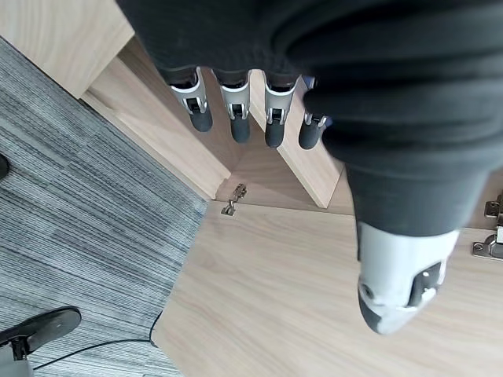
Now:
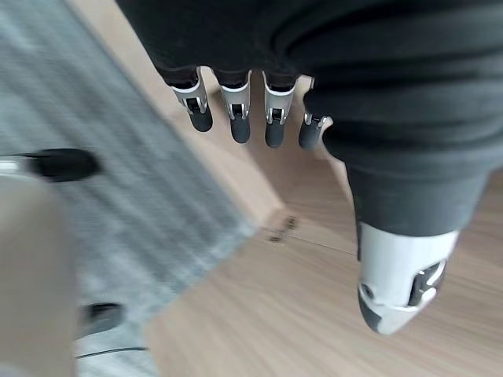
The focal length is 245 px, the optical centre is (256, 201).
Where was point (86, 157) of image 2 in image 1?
out of view
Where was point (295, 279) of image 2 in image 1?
[249, 243]
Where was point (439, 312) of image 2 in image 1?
hidden
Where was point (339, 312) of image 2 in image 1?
[289, 265]
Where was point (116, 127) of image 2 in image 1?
[18, 117]
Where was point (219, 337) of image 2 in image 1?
[187, 312]
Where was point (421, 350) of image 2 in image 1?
[357, 283]
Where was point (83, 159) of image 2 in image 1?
out of view
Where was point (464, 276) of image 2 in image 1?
hidden
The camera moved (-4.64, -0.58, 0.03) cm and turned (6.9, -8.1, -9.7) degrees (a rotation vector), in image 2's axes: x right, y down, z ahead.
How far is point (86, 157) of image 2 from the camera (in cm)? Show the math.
In image 1: out of view, so can't triangulate
Depth: about 52.4 cm
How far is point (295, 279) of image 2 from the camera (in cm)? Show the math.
In image 1: (249, 243)
Lens distortion: small
Without the rotation = (249, 243) rotated by (-6.9, 8.1, 9.7) degrees = (274, 275)
Disparity in x = 274 - 295 = -21 px
Pixels from centre = 274 - 256 = 18 px
Depth = (focal length * move right - pixels from centre * move ahead) / disparity = (245 * (-4.64) - 18 * 0.03) / (-21) = (-1136.8 - 0.54) / (-21) = -1137.34 / (-21) = 54.2 cm
